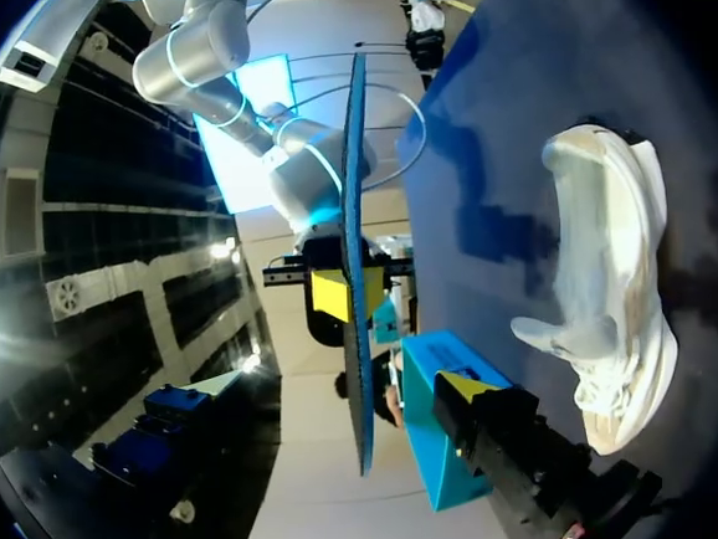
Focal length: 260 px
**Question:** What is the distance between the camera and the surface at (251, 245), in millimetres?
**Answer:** 2141 mm

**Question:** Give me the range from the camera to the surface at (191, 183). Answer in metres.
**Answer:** 4.162 m

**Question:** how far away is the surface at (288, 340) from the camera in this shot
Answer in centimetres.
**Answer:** 253.9 cm

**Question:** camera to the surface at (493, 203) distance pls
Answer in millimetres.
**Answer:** 405 mm

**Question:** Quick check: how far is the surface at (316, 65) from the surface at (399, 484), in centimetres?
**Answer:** 353.6 cm

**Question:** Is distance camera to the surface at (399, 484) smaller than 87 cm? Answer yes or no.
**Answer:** no

